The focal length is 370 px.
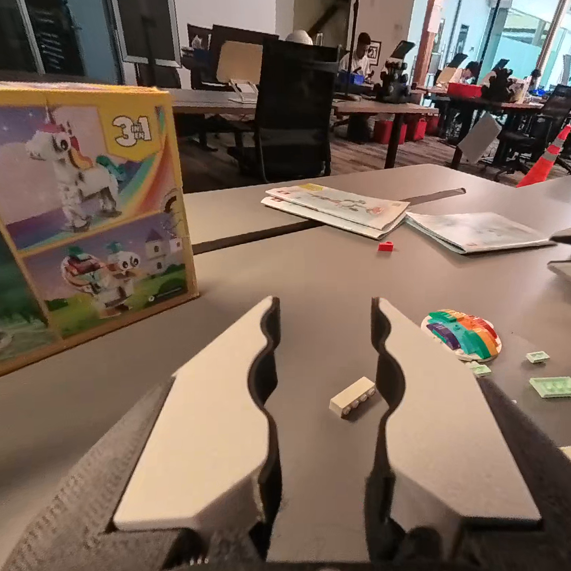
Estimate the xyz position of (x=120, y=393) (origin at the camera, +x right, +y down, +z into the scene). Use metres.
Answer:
(-0.095, 0.065, 0.226)

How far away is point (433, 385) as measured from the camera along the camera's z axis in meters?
0.085

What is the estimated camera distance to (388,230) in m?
0.473

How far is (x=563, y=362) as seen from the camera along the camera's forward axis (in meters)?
0.259

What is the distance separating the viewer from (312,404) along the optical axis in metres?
0.220

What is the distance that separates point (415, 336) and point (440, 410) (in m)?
0.031

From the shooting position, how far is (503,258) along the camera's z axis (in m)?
0.425

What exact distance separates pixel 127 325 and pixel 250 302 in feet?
0.304

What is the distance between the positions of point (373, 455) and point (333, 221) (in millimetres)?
343

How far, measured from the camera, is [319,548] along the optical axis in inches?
5.75

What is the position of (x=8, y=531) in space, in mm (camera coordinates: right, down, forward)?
(-114, 103, 156)

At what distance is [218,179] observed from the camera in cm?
351.3

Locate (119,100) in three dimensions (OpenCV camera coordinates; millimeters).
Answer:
(-88, -98, 234)

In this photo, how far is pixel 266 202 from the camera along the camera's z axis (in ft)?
1.716

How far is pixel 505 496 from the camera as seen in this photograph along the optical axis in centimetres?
5.7

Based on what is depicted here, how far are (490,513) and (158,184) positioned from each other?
0.259 metres
